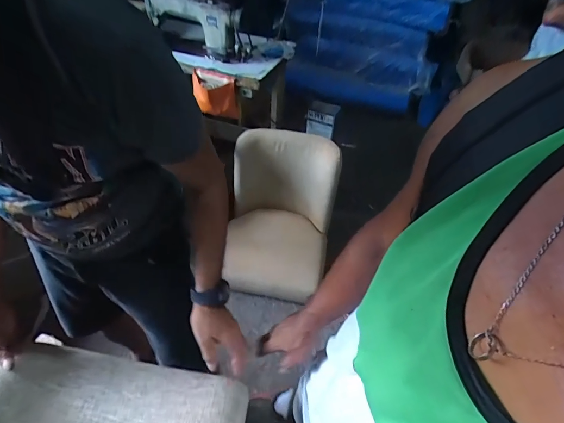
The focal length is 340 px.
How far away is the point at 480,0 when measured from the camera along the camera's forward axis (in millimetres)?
2243

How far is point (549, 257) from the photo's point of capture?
188mm

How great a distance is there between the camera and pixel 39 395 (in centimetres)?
61.0

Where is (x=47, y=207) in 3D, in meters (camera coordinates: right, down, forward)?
(-0.342, -0.005, 0.494)

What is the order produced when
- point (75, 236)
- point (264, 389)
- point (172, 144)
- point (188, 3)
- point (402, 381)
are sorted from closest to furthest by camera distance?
1. point (402, 381)
2. point (172, 144)
3. point (75, 236)
4. point (264, 389)
5. point (188, 3)

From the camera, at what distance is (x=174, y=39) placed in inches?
70.66

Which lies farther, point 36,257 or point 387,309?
point 36,257

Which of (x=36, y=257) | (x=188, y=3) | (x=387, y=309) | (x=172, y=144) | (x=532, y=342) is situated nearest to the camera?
(x=532, y=342)

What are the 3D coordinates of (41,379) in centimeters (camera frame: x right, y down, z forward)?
(-44.7, 31.1, 63.1)

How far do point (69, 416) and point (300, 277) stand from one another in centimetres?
113.6

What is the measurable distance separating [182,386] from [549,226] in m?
0.678

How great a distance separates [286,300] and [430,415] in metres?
1.349

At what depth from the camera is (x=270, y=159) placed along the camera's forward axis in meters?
1.602

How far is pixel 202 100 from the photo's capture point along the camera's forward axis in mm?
1531

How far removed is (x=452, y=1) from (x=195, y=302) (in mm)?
2475

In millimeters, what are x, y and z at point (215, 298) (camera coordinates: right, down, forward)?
(-127, 166, 650)

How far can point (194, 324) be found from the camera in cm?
63.4

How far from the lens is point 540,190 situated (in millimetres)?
196

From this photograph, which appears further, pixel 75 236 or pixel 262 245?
pixel 262 245

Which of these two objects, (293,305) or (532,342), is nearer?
(532,342)

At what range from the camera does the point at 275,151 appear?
5.189ft

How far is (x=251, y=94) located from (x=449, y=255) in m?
1.456

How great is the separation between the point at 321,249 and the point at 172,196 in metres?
1.160
